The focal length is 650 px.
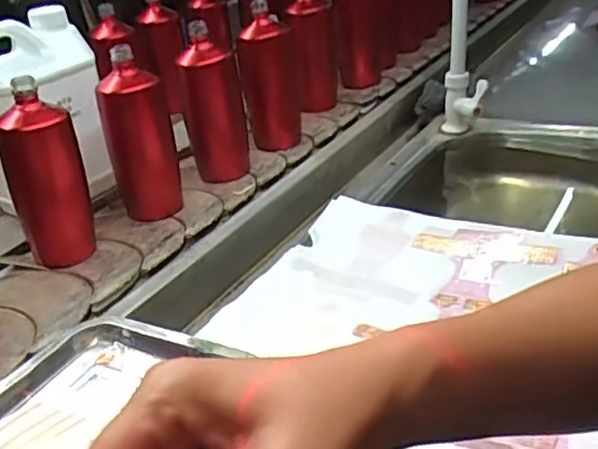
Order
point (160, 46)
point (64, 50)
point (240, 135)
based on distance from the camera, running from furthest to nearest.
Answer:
1. point (160, 46)
2. point (240, 135)
3. point (64, 50)

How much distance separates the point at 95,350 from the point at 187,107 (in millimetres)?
444

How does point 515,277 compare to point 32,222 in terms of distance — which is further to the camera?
point 32,222

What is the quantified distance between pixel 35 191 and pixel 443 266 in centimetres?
45.1

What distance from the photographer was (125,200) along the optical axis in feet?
2.801

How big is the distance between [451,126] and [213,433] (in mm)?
902

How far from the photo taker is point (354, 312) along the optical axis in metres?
0.629

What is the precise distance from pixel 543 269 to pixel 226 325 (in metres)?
0.306

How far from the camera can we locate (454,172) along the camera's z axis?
3.365 ft

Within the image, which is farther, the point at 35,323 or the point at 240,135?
the point at 240,135

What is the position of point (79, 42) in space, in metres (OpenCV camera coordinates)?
(-0.278, -0.230, 0.811)

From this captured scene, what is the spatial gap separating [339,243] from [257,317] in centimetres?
15.1

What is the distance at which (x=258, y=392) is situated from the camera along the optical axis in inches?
8.11

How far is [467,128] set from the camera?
1039mm

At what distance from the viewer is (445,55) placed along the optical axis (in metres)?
1.362

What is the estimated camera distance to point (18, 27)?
0.775m

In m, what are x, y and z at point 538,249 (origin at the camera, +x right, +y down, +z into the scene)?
(0.231, 0.025, 0.642)

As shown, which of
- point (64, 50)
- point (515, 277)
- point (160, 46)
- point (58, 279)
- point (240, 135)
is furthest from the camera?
point (160, 46)

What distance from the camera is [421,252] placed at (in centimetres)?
68.7

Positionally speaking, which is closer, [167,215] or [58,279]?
[58,279]

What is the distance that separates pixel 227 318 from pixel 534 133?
0.617m

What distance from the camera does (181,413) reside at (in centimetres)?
19.9

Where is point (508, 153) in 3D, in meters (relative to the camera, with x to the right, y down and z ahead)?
(0.330, -0.111, 1.045)
